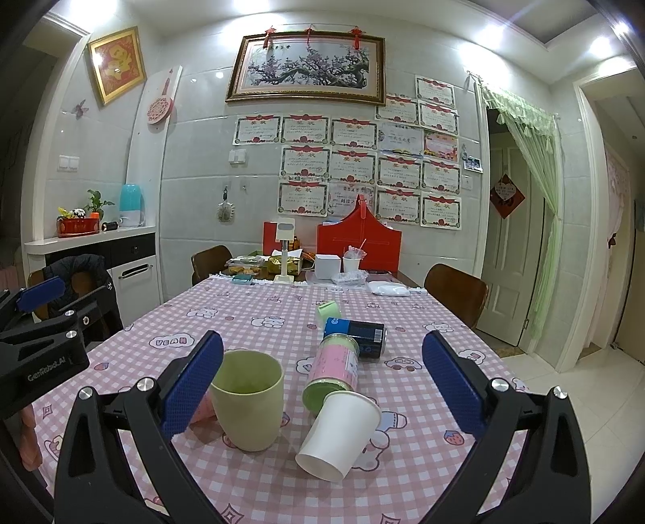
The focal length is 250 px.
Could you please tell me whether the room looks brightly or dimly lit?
The room looks brightly lit, with several ceiling lights on.
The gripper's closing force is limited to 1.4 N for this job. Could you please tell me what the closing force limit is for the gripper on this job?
1.4 N
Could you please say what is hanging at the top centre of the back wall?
It is a large framed picture of a tree with spreading branches.
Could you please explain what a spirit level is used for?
A spirit level is used to check whether a surface is truly horizontal or vertical.
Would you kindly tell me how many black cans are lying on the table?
Just one.
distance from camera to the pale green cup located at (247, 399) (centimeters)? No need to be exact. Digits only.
19
